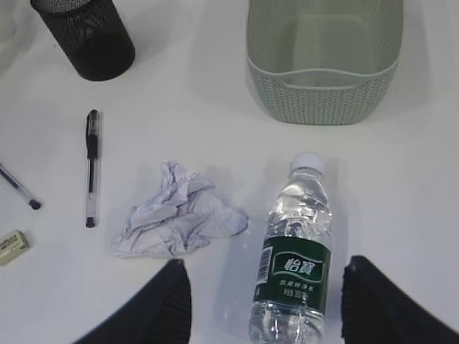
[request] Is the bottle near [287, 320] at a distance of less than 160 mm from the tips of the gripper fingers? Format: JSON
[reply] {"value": false}
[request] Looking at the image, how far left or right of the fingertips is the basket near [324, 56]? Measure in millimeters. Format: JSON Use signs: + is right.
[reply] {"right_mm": 83}
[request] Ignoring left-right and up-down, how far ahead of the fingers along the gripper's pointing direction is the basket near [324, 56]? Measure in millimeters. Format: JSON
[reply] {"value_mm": 421}
